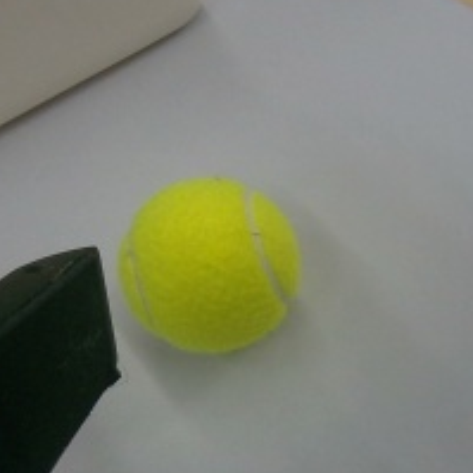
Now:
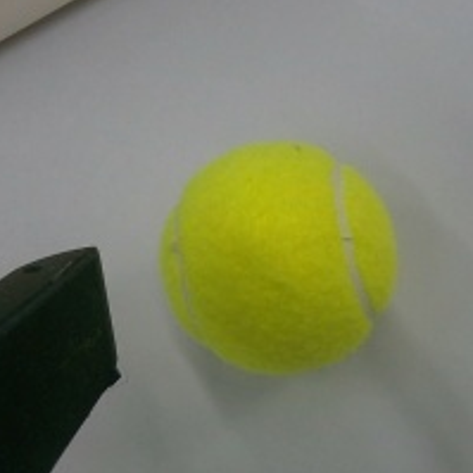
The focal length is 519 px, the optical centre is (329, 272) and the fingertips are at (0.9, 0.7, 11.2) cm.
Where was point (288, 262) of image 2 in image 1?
[212, 249]
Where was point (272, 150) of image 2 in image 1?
[199, 181]
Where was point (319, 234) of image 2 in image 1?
[234, 229]
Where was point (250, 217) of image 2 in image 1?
[183, 221]
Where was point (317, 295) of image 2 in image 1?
[235, 272]
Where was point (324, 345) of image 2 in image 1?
[245, 315]
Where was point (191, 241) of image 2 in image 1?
[141, 244]
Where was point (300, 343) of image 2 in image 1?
[226, 312]
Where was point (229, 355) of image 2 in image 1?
[174, 333]
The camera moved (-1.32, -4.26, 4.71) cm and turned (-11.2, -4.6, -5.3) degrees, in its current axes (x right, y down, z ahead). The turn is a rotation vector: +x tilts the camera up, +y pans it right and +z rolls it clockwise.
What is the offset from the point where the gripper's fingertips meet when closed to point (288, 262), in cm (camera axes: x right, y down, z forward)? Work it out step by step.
In image 1: (212, 249)
Lens distortion: small
With the camera's turn undone = (212, 249) rotated by (11.2, 4.6, 5.3) degrees = (260, 137)
Shift in y = 137 - 262 = -125 px
Pixels from centre = 137 - 272 = -135 px
Depth = (focal length * move down - pixels from centre * move ahead) / shift = (519 * (-4.26) - (-135) * 4.71) / (-125) = (-2210.94 - (-635.85)) / (-125) = -1575.09 / (-125) = 12.6 cm
Right of the camera = (x - centre x) * depth / focal length = (288 - 329) * 12.6 / 519 = -1.0 cm
Down from the camera = (y - centre y) * depth / focal length = (262 - 272) * 12.6 / 519 = -0.2 cm
From the fingertips = (right, down, depth) - fingertips = (-1.0, -0.2, 12.6) - (0.9, 0.7, 11.2) = (-1.9, -0.9, 1.4) cm
Is that point where the fingertips would close? no
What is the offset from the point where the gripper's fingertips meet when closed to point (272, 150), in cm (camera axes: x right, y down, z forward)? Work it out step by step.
In image 1: (199, 181)
Lens distortion: small
With the camera's turn undone = (199, 181) rotated by (11.2, 4.6, 5.3) degrees = (250, 63)
Shift in y = 63 - 150 = -87 px
Pixels from centre = 63 - 272 = -209 px
Depth = (focal length * move down - pixels from centre * move ahead) / shift = (519 * (-4.26) - (-209) * 4.71) / (-87) = (-2210.94 - (-984.39)) / (-87) = -1226.55 / (-87) = 14.1 cm
Right of the camera = (x - centre x) * depth / focal length = (272 - 329) * 14.1 / 519 = -1.5 cm
Down from the camera = (y - centre y) * depth / focal length = (150 - 272) * 14.1 / 519 = -3.3 cm
From the fingertips = (right, down, depth) - fingertips = (-1.5, -3.3, 14.1) - (0.9, 0.7, 11.2) = (-2.4, -4.0, 2.9) cm
Is that point where the fingertips would close? no
